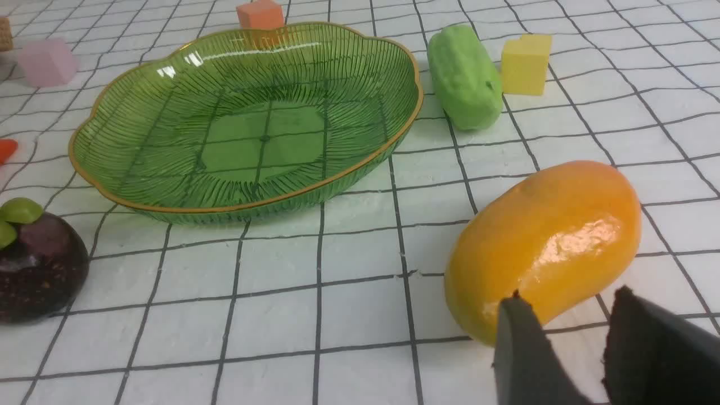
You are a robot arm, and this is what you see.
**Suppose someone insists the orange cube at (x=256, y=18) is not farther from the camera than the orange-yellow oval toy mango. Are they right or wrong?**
wrong

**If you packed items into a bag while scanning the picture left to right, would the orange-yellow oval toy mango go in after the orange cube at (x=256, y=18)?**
yes

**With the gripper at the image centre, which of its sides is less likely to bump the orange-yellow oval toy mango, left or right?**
left

